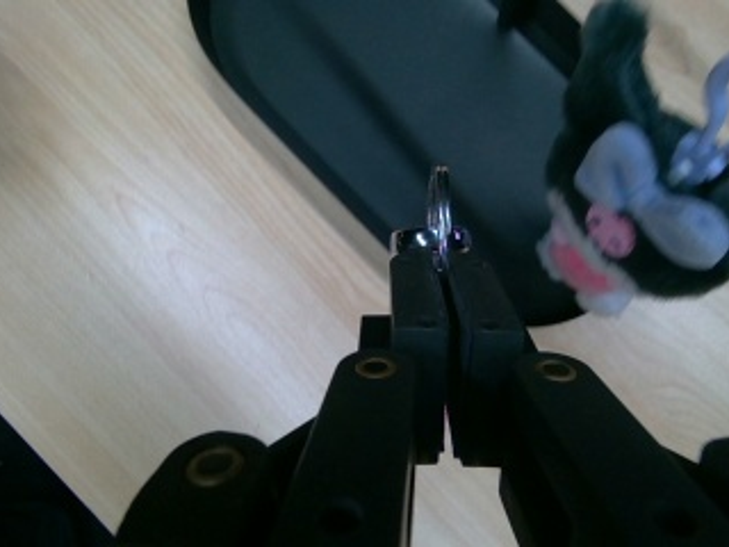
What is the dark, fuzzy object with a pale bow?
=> A plush toy
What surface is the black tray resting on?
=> A light wood-grain surface
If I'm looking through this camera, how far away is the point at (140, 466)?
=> Approximately 0.295 m
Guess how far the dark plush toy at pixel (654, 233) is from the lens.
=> Approximately 0.144 m
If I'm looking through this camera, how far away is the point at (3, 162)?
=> Approximately 0.307 m
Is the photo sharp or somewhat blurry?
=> Somewhat blurry
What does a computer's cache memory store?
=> Frequently used data
